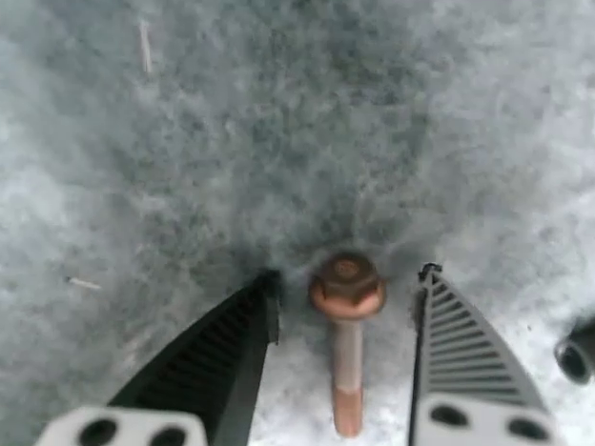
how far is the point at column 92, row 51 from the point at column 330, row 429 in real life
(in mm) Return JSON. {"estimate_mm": 140}
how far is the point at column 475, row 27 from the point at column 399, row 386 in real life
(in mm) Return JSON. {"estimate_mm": 118}
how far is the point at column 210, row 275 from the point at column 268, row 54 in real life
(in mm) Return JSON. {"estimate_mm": 56}
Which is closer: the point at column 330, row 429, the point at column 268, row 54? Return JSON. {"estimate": "point at column 268, row 54"}
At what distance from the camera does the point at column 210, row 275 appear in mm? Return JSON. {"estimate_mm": 113}
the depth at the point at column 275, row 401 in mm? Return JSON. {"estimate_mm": 142}
